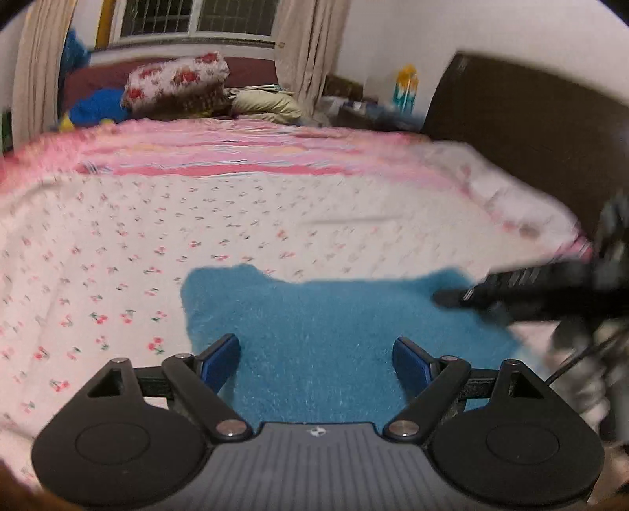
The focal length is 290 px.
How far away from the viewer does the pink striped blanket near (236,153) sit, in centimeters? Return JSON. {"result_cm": 63}
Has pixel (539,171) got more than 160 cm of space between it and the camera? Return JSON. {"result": false}
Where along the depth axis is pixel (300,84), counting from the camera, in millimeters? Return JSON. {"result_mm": 1713}
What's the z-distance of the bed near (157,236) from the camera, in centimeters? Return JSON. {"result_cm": 33}
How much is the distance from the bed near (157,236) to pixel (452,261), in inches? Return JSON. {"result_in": 17}
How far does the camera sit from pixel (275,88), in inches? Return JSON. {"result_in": 56}
